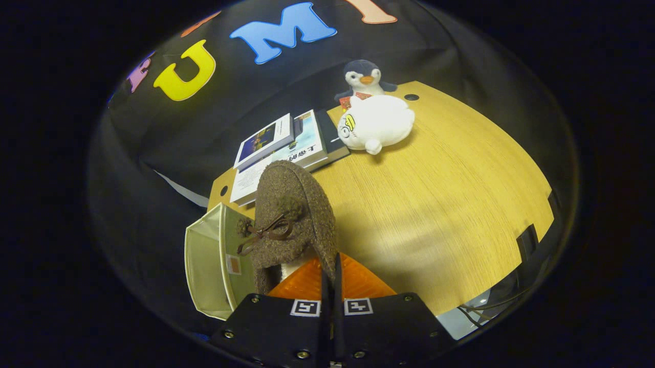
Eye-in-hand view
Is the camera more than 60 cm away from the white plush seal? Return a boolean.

false

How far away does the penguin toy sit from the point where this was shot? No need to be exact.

33 cm

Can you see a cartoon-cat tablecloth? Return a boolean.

false

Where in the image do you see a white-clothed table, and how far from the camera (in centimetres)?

no white-clothed table in this image

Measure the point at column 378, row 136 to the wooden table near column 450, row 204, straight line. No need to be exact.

23 cm

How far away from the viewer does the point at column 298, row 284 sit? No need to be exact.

9 cm

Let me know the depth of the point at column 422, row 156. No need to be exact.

34 cm

